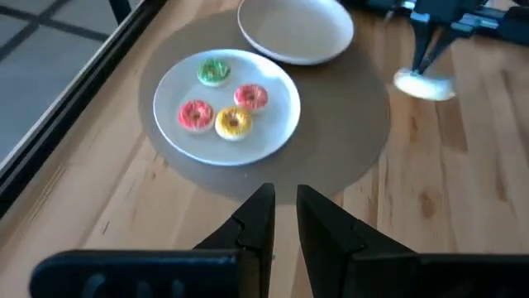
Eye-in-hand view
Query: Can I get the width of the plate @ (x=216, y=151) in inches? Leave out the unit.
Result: 7.9
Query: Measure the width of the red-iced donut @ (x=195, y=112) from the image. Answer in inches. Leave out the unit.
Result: 1.9
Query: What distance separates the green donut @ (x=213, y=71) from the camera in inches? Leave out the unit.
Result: 15.8
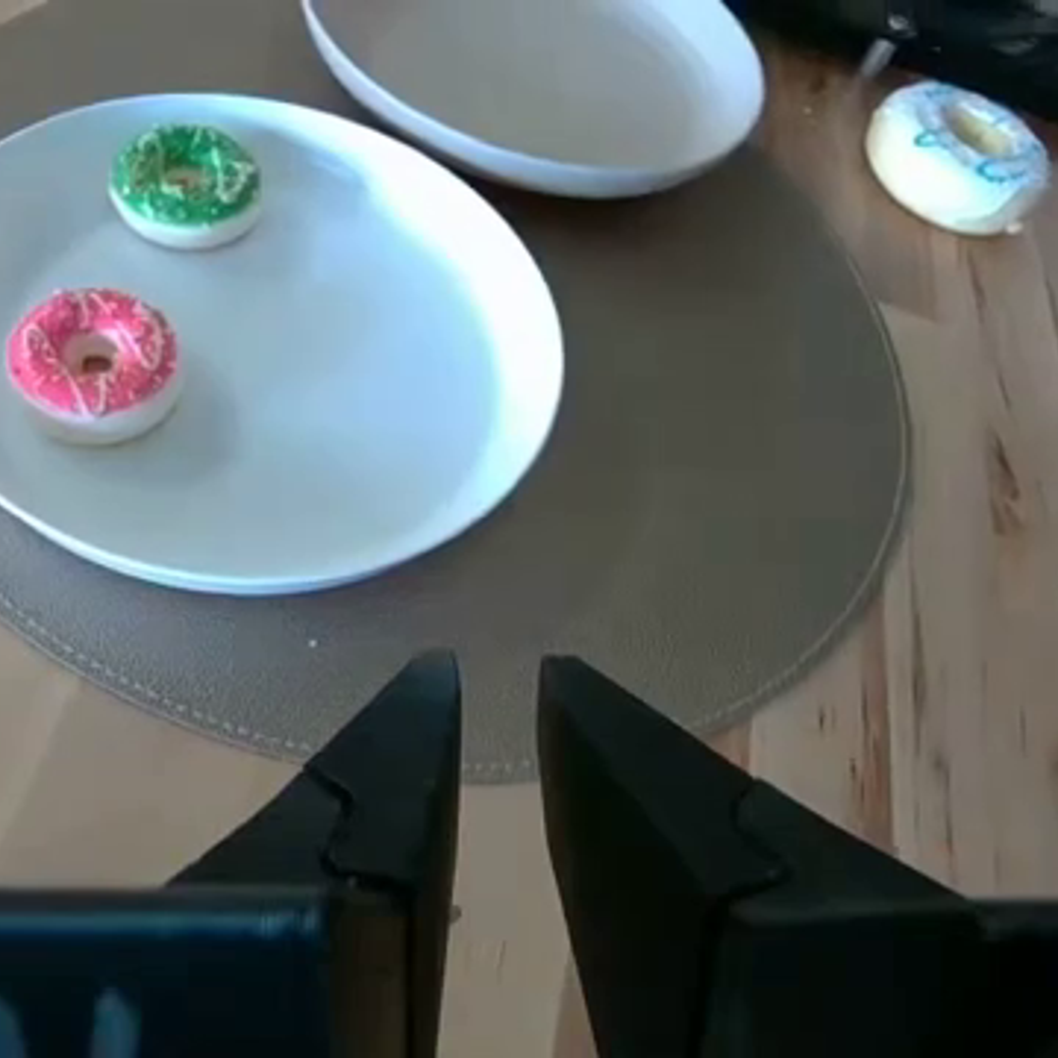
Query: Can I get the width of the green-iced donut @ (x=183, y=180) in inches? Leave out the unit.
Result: 1.9
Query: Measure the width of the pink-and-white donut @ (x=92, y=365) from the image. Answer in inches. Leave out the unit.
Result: 1.9
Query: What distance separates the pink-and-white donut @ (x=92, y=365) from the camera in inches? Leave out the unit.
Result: 11.1
